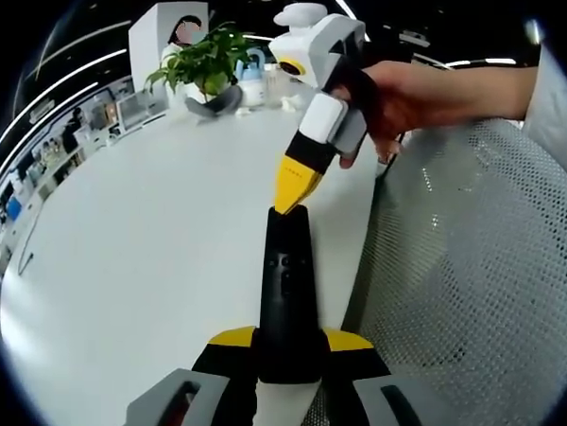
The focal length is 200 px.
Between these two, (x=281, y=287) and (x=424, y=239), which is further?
(x=424, y=239)

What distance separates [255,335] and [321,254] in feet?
0.313

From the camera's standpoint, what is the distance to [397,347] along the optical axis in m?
0.098

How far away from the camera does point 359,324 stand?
124 millimetres

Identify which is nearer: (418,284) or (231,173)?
(418,284)

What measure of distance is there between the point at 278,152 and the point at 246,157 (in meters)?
0.051

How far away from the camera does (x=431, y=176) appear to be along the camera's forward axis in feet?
0.519

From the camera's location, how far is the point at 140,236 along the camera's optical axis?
0.193 m

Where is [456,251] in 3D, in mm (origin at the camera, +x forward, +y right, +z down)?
(103, 127, 25)

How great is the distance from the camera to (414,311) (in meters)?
0.109

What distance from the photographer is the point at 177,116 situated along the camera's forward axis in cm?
65.0

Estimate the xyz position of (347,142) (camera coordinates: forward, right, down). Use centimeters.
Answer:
(13.2, 4.5, -5.1)

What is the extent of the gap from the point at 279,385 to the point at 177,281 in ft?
0.391

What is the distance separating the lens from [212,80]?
0.496 m

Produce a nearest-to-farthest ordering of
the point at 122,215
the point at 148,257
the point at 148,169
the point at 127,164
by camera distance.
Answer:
the point at 148,257, the point at 122,215, the point at 148,169, the point at 127,164

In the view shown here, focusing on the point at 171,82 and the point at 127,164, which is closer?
the point at 127,164

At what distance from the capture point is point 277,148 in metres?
0.325

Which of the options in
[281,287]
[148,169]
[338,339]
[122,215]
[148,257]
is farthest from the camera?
[148,169]

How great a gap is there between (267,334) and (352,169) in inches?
9.40

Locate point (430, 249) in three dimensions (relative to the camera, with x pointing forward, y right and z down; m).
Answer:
(0.129, 0.120, 0.027)

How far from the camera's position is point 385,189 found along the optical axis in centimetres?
22.6

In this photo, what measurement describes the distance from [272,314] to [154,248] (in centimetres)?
15.2

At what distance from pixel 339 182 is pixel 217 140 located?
0.875 feet
